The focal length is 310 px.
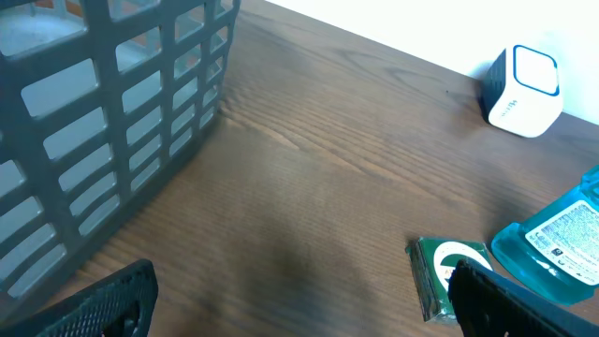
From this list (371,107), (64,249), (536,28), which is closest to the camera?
(64,249)

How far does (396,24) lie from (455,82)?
0.147 meters

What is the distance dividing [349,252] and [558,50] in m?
0.536

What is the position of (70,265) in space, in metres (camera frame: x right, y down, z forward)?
(-0.137, 0.057, 0.178)

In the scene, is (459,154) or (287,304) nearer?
(287,304)

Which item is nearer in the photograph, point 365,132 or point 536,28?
point 365,132

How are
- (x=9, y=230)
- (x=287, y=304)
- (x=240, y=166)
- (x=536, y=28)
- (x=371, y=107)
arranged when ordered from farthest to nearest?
(x=536, y=28), (x=371, y=107), (x=240, y=166), (x=287, y=304), (x=9, y=230)

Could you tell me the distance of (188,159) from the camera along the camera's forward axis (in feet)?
0.902

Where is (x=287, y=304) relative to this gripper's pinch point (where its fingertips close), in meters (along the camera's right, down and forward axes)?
(-0.009, 0.063, 0.121)

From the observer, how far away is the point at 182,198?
0.822 ft

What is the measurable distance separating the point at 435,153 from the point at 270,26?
1.064 ft

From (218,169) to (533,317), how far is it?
252 millimetres

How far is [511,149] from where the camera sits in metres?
0.432

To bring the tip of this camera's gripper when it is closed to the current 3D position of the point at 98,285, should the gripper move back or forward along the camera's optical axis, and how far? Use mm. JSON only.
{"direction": "back", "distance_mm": 20}

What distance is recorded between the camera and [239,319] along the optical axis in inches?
7.96

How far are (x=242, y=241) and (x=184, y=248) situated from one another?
0.141 feet

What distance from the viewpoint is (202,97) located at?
216 millimetres

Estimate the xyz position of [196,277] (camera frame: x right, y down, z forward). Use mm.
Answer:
(-75, 76, 213)

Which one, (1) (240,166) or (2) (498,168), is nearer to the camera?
(1) (240,166)

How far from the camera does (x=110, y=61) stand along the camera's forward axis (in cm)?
11.6

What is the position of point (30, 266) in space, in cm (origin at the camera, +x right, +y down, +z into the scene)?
(-12.6, 4.5, 13.9)

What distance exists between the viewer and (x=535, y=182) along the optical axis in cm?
39.3

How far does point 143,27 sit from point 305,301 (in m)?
0.195

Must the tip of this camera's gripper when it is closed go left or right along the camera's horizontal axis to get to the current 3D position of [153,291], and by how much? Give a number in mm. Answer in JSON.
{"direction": "left", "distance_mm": 47}

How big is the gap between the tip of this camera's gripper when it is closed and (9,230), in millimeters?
125

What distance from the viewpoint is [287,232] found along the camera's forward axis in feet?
0.835

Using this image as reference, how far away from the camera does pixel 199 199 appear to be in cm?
25.4
